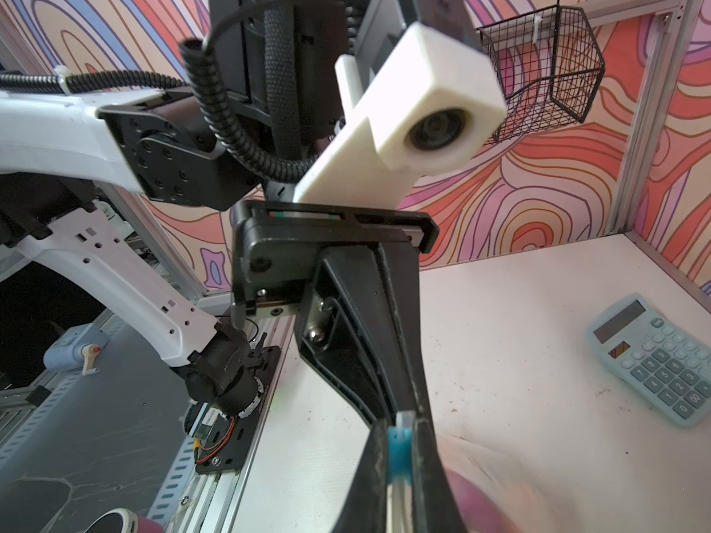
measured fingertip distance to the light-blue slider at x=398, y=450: 0.8cm
